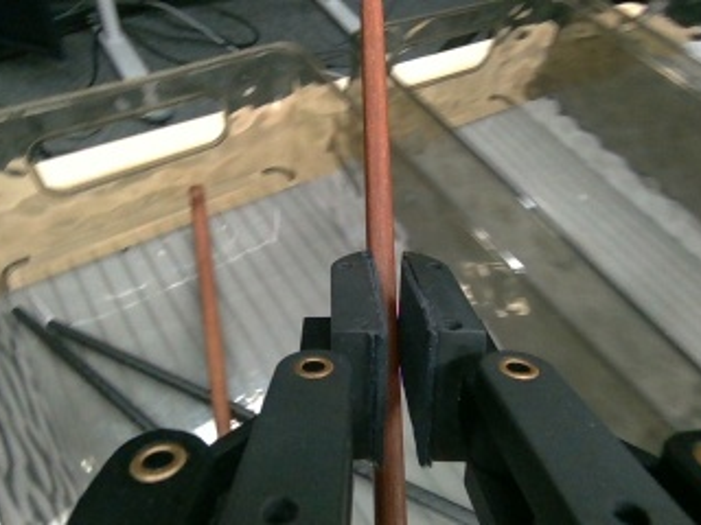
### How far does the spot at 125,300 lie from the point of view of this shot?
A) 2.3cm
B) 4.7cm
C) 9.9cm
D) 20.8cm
D) 20.8cm

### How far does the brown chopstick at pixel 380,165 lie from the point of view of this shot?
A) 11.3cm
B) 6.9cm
A) 11.3cm

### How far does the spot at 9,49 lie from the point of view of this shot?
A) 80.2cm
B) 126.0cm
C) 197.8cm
B) 126.0cm

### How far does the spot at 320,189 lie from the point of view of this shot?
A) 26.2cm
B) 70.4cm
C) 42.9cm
A) 26.2cm

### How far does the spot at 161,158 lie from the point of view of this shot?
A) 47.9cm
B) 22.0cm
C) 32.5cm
B) 22.0cm

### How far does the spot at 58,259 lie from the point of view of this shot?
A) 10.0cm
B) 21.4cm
B) 21.4cm

